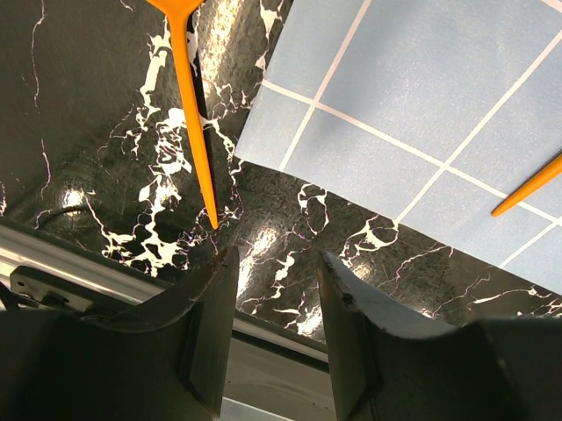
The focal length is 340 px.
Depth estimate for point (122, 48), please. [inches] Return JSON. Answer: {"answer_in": 7.0}
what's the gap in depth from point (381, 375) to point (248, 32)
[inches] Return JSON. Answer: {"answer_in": 4.1}
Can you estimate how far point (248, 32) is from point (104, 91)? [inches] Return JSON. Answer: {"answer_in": 3.6}
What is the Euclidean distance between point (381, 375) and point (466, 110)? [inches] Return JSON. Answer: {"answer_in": 6.2}
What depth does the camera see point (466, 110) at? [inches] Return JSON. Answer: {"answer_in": 6.8}
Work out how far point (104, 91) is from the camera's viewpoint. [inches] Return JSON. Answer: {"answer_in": 7.6}
